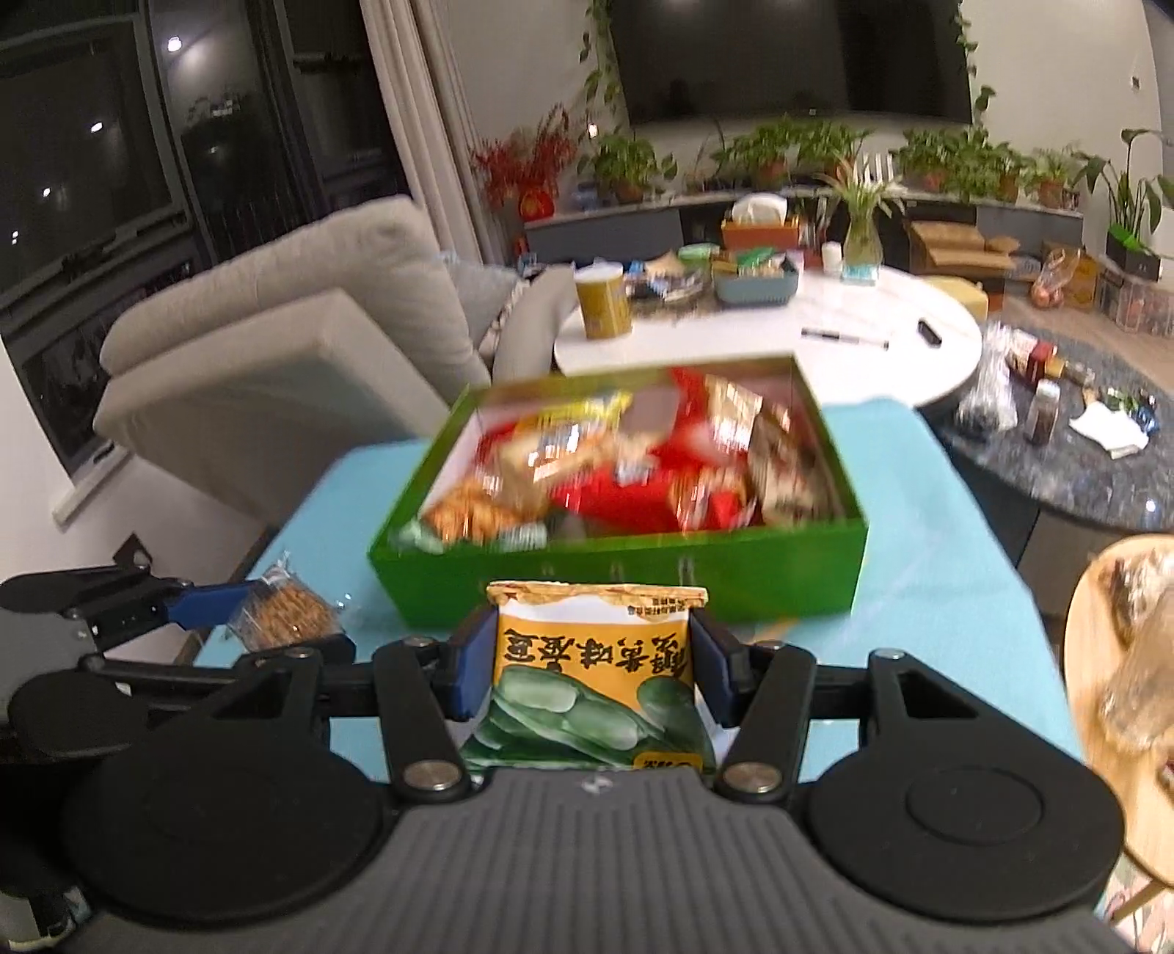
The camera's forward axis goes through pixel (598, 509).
1. Locate the yellow canister in 3D relative to the camera. Output x, y, z in centimeters, where the axes are x right, y down, z forward.
1.8, -30.5, 86.0
